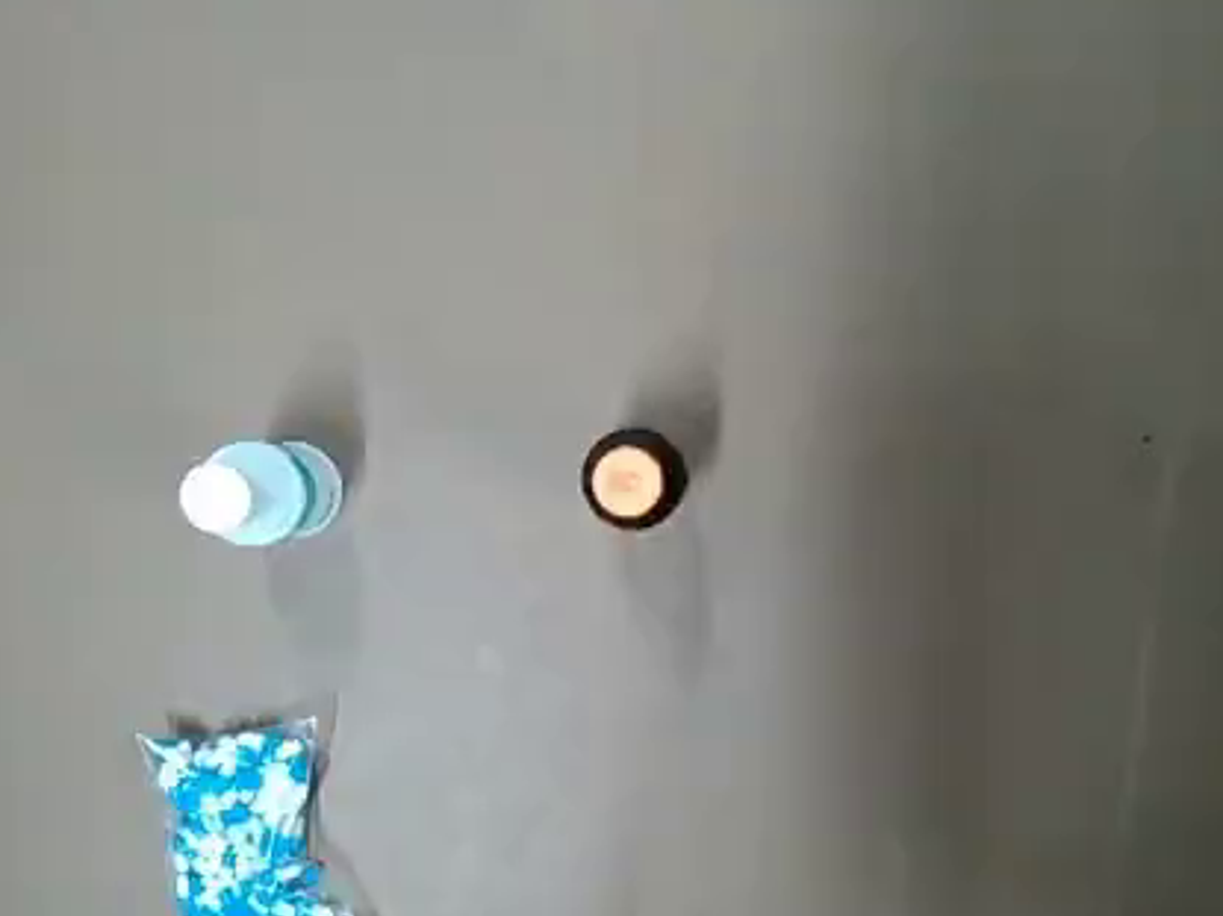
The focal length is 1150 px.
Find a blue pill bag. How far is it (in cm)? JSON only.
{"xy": [246, 840], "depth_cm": 57.7}
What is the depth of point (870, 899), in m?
0.60
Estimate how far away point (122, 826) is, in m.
0.58
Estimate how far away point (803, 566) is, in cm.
57.4
